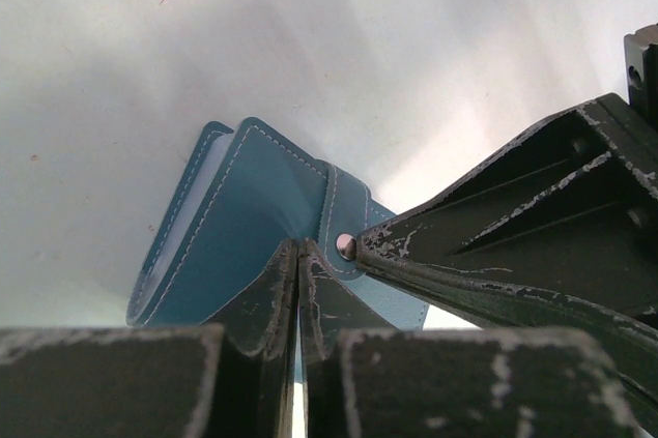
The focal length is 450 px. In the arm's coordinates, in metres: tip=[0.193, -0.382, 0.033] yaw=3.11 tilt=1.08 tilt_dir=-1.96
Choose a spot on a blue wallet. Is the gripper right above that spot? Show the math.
Blue wallet: pixel (261, 195)
Spot straight below the gripper: (261, 247)
Error right in the image ≈ -0.013 m
Error up in the image ≈ 0.019 m
Image right, in the arm's axes = (cos(yaw), sin(yaw)) = (cos(3.11), sin(3.11)) = (-1.000, 0.032)
Image up, in the arm's axes = (-sin(yaw), cos(yaw)) = (-0.032, -1.000)
Move = error right · image right + error up · image up = -0.013 · (-1.000, 0.032) + 0.019 · (-0.032, -1.000) = (0.012, -0.019) m
Target = tip + move = (0.193, -0.382) + (0.012, -0.019) = (0.205, -0.401) m
Distance to move = √(0.012² + (-0.019)²) = 0.022 m
Lined up (within 0.02 m)? 0.022 ≥ 0.02, so no
